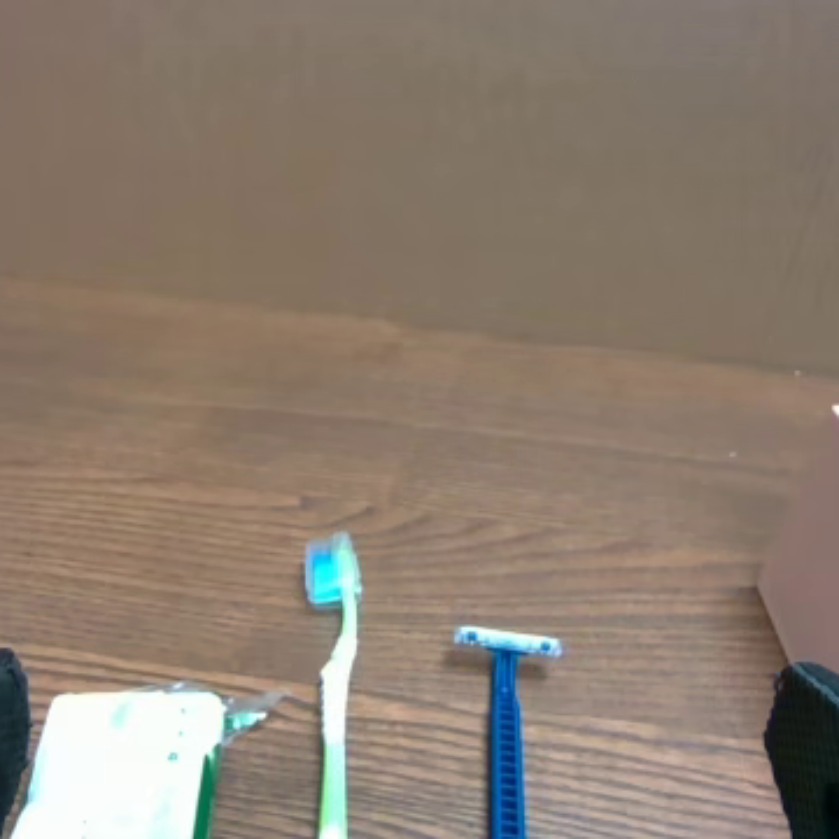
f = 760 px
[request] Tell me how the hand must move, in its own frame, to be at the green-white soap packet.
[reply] Left by 3.4 inches; down by 5.0 inches; forward by 3.6 inches.
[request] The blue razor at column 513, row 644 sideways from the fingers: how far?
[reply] Right by 1.8 inches.
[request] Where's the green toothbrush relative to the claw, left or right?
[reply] Left.
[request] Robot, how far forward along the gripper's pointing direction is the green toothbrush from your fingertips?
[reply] About 8.1 inches.
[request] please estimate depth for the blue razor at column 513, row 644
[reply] About 12.2 inches.
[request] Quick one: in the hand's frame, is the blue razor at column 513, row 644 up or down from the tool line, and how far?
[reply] Down by 5.8 inches.
